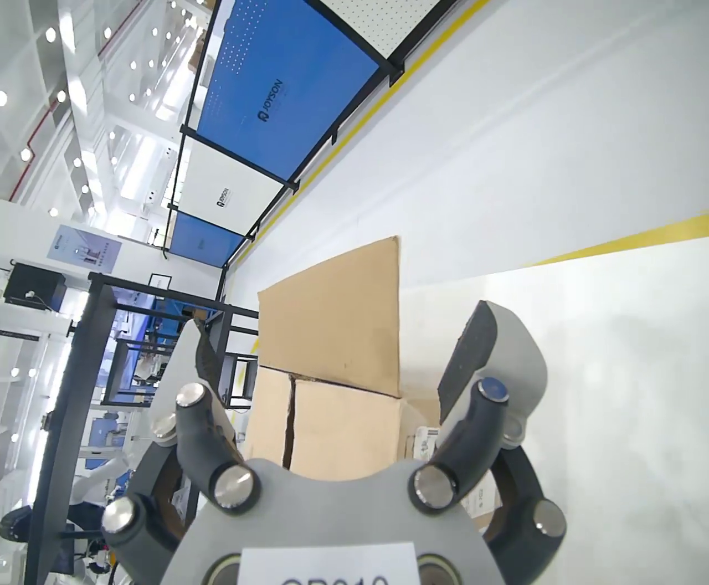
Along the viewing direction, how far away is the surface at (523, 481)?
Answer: approx. 2.7 inches
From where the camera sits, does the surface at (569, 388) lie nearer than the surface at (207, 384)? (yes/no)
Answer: no
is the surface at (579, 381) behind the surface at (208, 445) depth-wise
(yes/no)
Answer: yes
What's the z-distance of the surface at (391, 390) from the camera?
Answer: approx. 7.3 inches
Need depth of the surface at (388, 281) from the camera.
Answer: approx. 7.9 inches
